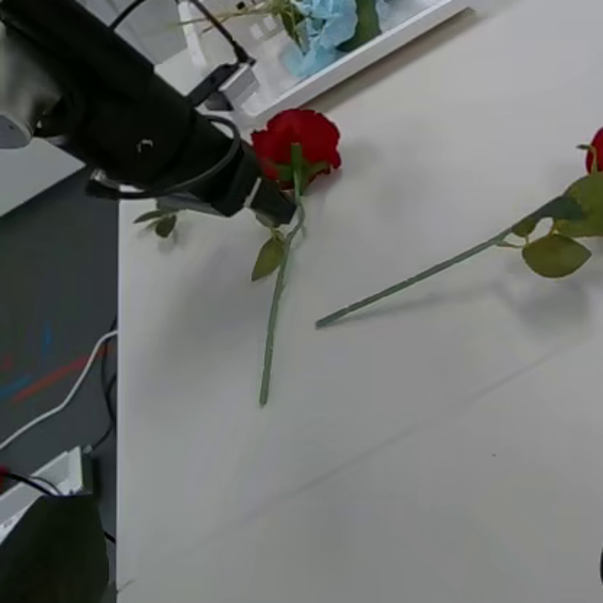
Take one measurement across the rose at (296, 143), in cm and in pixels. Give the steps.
True size: about 7.6 cm
Endpoints: (279, 113), (315, 176)
Size in pixels = sqrt((315 - 279)^2 + (176 - 113)^2) = 73 px
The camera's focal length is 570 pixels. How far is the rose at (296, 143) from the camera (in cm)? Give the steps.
Depth = focal length * true size / size in pixels = 570 * 7.6 / 73 = 59.3 cm
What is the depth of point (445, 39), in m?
0.709
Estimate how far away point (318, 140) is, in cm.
59.3
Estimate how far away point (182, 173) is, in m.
0.450
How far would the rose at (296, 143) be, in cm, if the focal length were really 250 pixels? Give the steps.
Depth = focal length * true size / size in pixels = 250 * 7.6 / 73 = 26.0 cm
